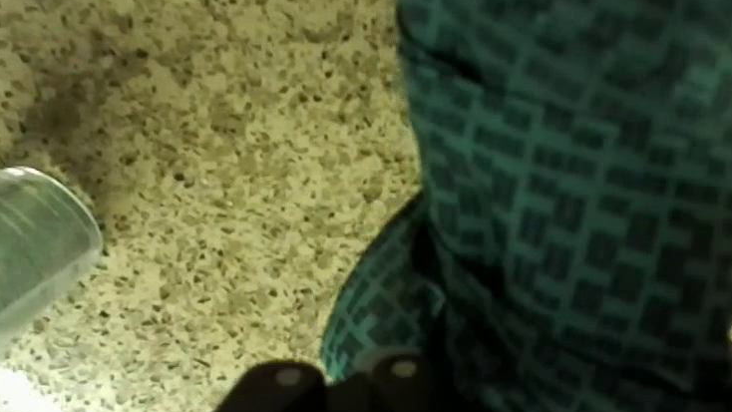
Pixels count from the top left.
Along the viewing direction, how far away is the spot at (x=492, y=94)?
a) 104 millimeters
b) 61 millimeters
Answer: a)
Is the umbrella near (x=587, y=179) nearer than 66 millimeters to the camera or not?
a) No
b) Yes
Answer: a)
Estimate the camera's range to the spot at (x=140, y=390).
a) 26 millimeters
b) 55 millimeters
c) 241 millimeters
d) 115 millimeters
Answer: c)
